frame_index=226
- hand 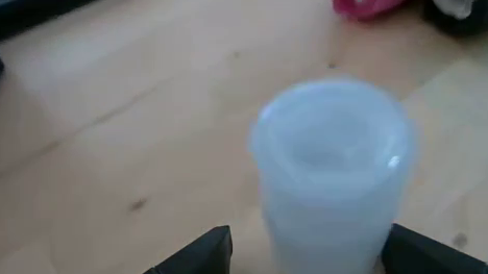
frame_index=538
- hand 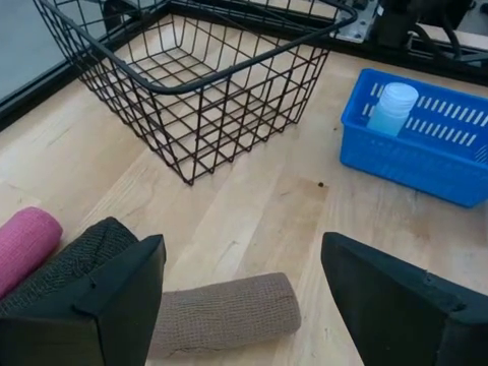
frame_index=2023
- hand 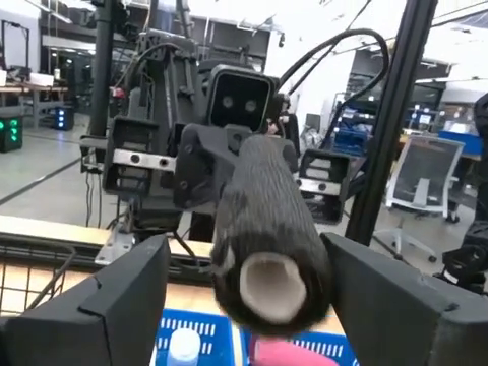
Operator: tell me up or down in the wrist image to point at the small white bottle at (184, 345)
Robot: Down.
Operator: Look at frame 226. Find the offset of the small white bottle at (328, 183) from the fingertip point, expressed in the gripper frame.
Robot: Right by 0.1 centimetres; up by 3.0 centimetres; back by 3.1 centimetres.
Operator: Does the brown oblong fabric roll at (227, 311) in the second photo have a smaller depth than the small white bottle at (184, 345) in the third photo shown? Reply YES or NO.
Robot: YES.
